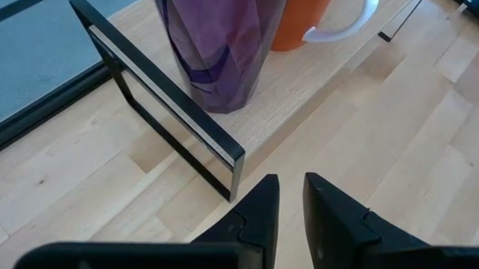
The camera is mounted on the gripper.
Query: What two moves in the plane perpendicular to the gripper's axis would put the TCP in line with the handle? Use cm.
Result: 3.6 cm right, then 5.2 cm up
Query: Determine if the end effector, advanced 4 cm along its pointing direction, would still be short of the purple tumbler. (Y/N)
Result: Y
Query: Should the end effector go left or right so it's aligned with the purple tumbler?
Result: left
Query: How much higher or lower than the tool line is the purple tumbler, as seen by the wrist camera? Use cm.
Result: 6.7 cm up
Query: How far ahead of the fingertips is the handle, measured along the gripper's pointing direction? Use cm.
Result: around 19.3 cm
